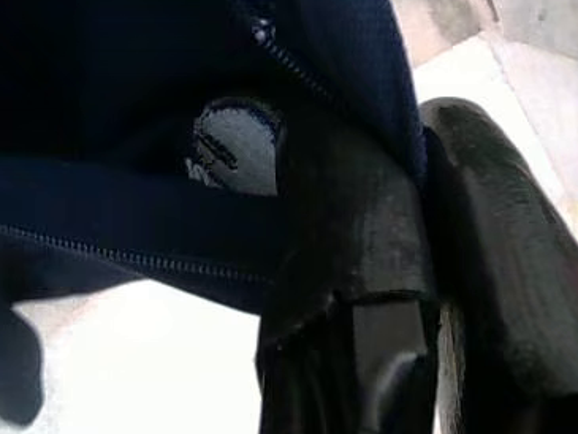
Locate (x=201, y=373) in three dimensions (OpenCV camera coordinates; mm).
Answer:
(-96, 172, 726)

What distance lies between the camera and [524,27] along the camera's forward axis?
3.693 feet

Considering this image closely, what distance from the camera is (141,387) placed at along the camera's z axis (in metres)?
0.70

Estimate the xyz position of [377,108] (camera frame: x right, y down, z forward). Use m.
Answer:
(0.010, -0.012, 0.068)

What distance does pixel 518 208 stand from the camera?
6.1 cm

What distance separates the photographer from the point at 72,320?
0.70m

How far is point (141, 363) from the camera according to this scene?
2.322ft

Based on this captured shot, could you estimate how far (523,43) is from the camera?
1.11 m

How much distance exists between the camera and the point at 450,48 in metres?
1.04

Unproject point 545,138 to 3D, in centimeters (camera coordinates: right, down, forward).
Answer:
(42.8, -13.1, 104.1)

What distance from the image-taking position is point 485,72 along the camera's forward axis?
104.6cm

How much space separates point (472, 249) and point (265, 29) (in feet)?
0.12

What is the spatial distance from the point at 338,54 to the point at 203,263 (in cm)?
3.4

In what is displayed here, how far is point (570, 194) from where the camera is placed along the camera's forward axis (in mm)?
1017
